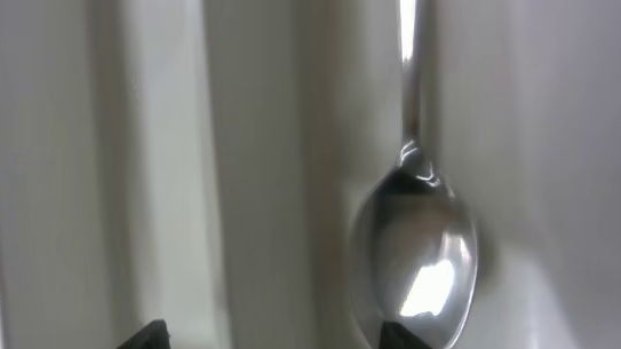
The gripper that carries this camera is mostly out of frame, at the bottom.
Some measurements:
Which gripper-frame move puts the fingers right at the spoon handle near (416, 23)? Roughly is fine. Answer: Right 5 cm, up 8 cm and forward 7 cm.
